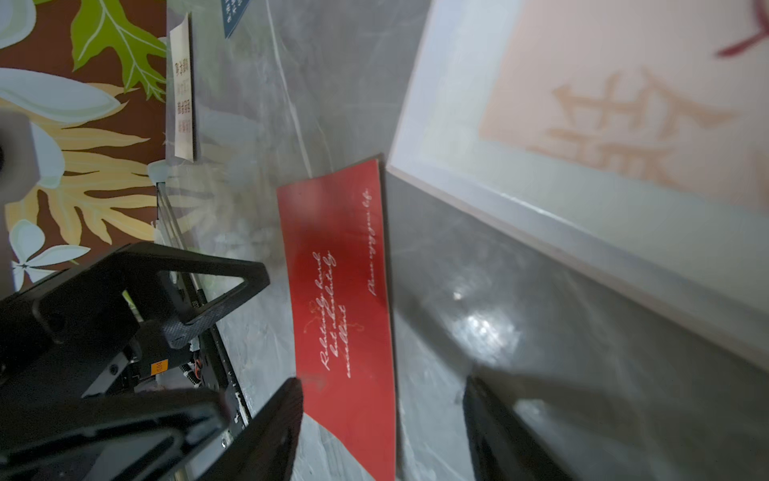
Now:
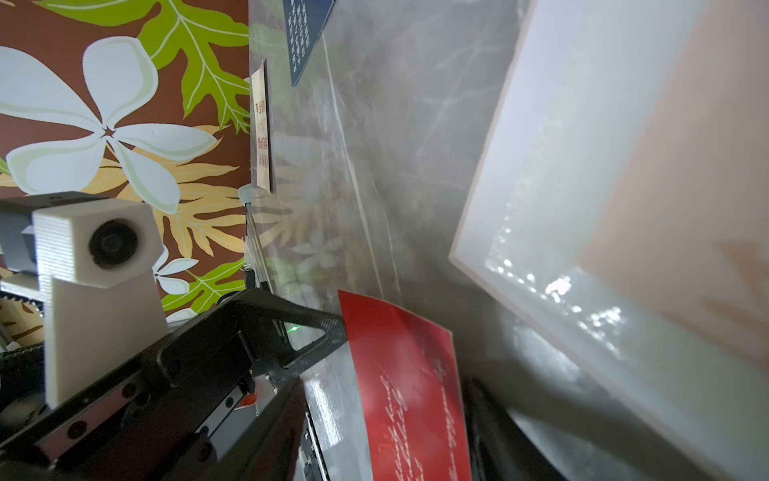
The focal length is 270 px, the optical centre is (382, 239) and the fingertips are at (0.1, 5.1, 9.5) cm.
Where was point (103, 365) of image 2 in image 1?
out of view
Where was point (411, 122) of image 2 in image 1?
[353, 57]
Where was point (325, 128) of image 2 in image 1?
[263, 77]
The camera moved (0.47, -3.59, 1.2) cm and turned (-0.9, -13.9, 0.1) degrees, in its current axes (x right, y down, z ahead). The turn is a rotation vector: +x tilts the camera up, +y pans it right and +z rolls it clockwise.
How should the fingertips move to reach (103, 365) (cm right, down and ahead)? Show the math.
Match in image 1: out of view, so can't triangulate
Depth ≈ 13.0 cm
Right of the camera ≈ -13.5 cm
Down from the camera ≈ 5.7 cm
From the fingertips = (right, down, depth) − fingertips = (-13.5, 5.7, 13.0) − (0.1, 5.1, 9.5) = (-13.6, 0.6, 3.5) cm
Between the fingers? no
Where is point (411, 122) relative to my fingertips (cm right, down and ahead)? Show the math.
Match in image 1: (353, 57)
Lens distortion: small
With the camera's turn undone = (353, 57) rotated by (0.9, 13.9, -0.1) degrees = (419, 50)
Shift in y = 50 − 122 = -72 px
Pixels from centre = 50 − 239 = -189 px
Depth = (focal length × move down − pixels from centre × move ahead) ÷ shift = (270 × (-3.59) − (-189) × 1.2) ÷ (-72) = (-969.3 − (-226.8)) ÷ (-72) = -742.5 ÷ (-72) = 10.3 cm
Right of the camera ≈ 1.1 cm
Down from the camera ≈ -4.1 cm
From the fingertips = (right, down, depth) − fingertips = (1.1, -4.1, 10.3) − (0.1, 5.1, 9.5) = (1.0, -9.2, 0.8) cm
Between the fingers? no
